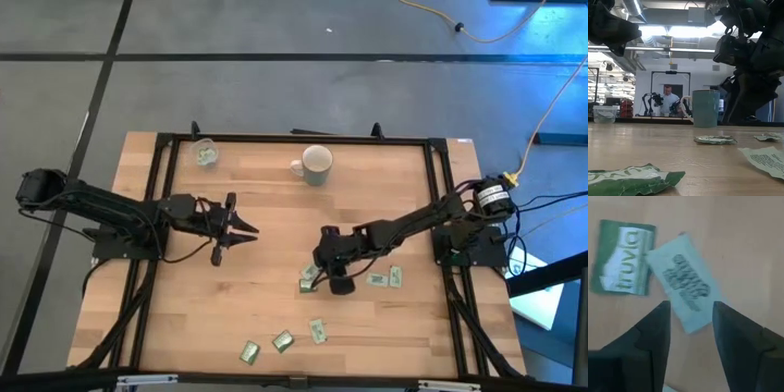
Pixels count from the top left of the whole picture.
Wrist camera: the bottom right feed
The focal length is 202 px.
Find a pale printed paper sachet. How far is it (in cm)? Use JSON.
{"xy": [686, 282], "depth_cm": 13.6}
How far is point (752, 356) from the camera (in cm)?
6.5
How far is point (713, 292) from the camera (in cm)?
13.5
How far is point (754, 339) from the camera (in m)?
0.066
